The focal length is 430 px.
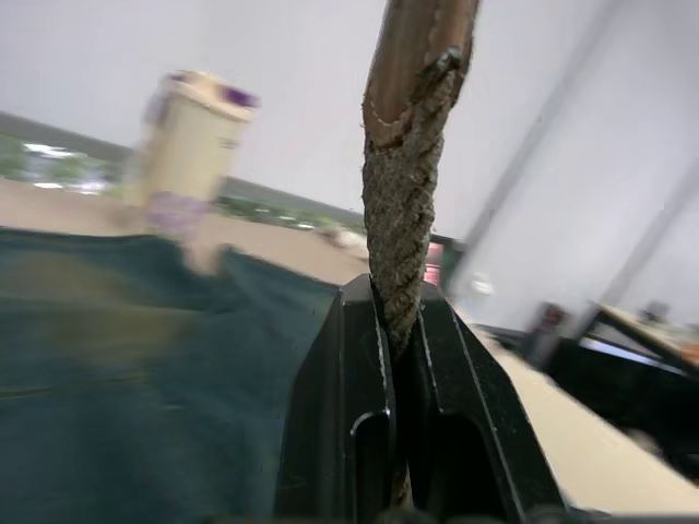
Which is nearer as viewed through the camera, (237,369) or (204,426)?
(204,426)

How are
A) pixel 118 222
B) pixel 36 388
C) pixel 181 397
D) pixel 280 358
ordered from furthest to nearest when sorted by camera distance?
1. pixel 118 222
2. pixel 280 358
3. pixel 181 397
4. pixel 36 388

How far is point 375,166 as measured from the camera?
7.6 centimetres

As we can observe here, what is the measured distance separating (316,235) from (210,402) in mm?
534

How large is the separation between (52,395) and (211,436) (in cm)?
8.5

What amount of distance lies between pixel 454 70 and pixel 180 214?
16.80 inches

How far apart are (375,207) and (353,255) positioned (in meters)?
0.70

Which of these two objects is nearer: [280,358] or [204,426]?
[204,426]

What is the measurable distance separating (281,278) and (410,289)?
0.45 metres

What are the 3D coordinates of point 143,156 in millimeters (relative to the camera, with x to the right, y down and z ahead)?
(-208, -106, 432)

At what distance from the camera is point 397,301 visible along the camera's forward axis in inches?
2.75

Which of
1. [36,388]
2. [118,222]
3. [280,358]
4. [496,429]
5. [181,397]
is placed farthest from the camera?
[118,222]

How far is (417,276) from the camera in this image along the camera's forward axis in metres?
0.07

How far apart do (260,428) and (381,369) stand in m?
0.23

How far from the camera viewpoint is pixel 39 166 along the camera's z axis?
611mm

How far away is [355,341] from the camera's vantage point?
6.6 centimetres

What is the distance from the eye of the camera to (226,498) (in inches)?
8.56

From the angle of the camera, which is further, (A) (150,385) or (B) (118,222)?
(B) (118,222)

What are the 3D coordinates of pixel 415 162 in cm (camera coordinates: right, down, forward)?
(1.0, -1.5, 6.5)

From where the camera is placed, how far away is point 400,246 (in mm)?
69

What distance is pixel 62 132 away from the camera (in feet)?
1.98

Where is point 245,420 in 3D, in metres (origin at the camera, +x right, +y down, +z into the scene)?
(-0.066, 0.101, 0.270)

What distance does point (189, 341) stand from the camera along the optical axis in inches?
12.17
